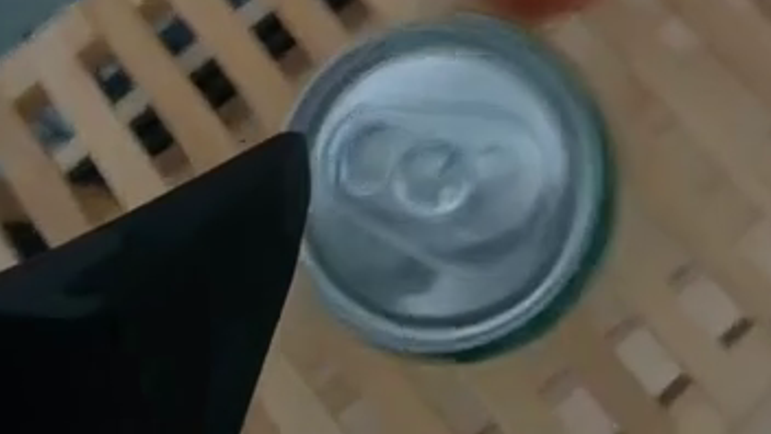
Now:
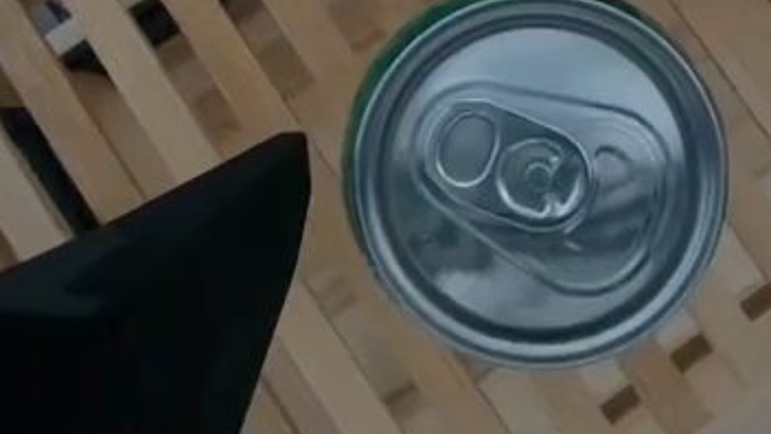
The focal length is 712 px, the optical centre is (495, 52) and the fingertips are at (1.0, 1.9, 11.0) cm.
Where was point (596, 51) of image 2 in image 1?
[475, 65]
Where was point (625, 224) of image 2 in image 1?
[514, 211]
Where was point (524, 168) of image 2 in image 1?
[417, 173]
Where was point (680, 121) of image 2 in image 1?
[552, 117]
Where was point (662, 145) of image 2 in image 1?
[539, 138]
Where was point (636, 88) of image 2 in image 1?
[512, 93]
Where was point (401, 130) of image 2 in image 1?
[321, 156]
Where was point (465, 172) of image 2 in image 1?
[367, 182]
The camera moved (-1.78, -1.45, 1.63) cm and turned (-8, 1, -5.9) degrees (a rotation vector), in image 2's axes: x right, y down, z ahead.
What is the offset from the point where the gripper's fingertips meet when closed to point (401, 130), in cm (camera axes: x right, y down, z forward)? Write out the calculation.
Same point in image 1: (321, 156)
Lens distortion: small
With the camera's turn undone = (321, 156) rotated by (8, -1, 5.9) degrees = (305, 37)
Disparity in x = 305 − 401 = -96 px
Pixels from centre = 305 − 495 = -190 px
Depth = (focal length × move right − pixels from centre × move ahead) / disparity = (712 × (-1.78) − (-190) × 1.63) / (-96) = (-1267.36 − (-309.7)) / (-96) = -957.66 / (-96) = 10.0 cm
Right of the camera = (x − centre x) × depth / focal length = (401 − 495) × 10.0 / 712 = -1.3 cm
Down from the camera = (y − centre y) × depth / focal length = (130 − 52) × 10.0 / 712 = 1.1 cm
Offset = (right, down, depth) − fingertips = (-1.3, 1.1, 10.0) − (1.0, 1.9, 11.0) = (-2.3, -0.8, -1.0) cm
Between the fingers? maybe
